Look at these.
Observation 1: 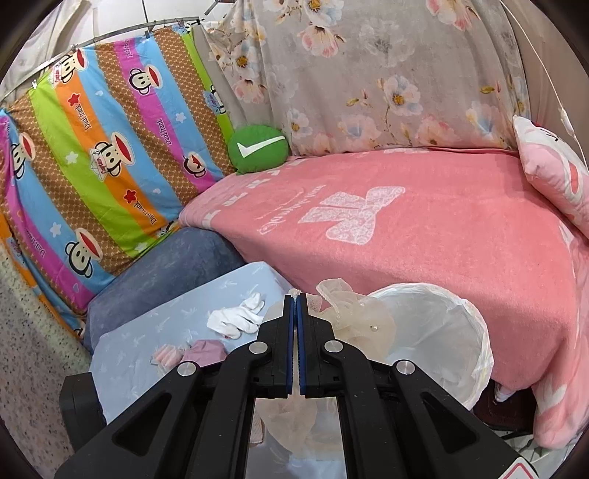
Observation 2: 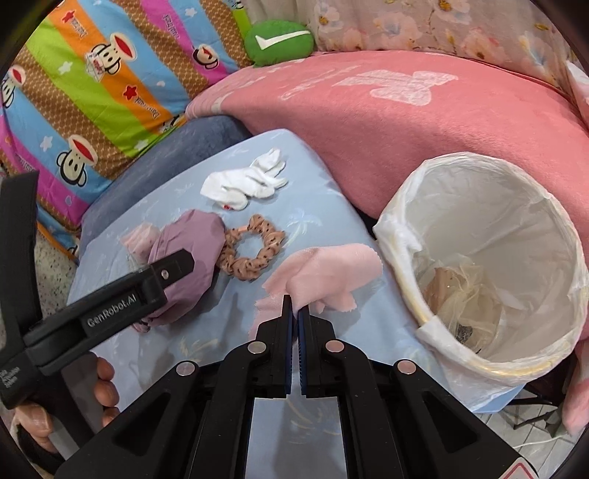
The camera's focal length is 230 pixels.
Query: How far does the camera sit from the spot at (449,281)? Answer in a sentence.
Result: The spot at (449,281) appears at a camera distance of 291 mm.
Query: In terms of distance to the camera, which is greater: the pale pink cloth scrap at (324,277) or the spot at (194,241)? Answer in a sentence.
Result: Of the two, the pale pink cloth scrap at (324,277) and the spot at (194,241), the farther is the spot at (194,241).
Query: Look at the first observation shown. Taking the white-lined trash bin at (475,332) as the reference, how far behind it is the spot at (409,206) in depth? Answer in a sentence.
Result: The distance from the camera to the spot at (409,206) exceeds that to the white-lined trash bin at (475,332) by 251 mm.
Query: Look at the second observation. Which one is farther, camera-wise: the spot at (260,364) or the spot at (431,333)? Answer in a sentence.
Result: Comparing how far the spot at (260,364) and the spot at (431,333) are from the camera, the farther is the spot at (431,333).
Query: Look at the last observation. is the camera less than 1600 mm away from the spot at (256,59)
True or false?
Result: True.
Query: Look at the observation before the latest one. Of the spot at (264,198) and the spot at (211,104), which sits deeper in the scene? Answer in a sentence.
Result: Between the spot at (211,104) and the spot at (264,198), the one that lies farther from the camera is the spot at (211,104).
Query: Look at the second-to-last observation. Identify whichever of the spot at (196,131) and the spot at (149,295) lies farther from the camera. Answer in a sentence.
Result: Measured from the camera, the farther of the spot at (196,131) and the spot at (149,295) is the spot at (196,131).
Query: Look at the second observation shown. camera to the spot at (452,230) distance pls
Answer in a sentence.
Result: The distance between the lens and the spot at (452,230) is 283 mm.
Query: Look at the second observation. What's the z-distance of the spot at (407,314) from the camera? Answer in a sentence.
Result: The camera is separated from the spot at (407,314) by 149 mm.
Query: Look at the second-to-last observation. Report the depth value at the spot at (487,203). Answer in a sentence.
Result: Measured from the camera, the spot at (487,203) is 387 mm away.
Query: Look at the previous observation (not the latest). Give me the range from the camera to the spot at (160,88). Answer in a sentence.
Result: Seen from the camera, the spot at (160,88) lies at a depth of 794 mm.
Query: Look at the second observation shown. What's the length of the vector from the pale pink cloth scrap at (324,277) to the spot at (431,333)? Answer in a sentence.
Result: The real-world distance between the pale pink cloth scrap at (324,277) and the spot at (431,333) is approximately 81 mm.
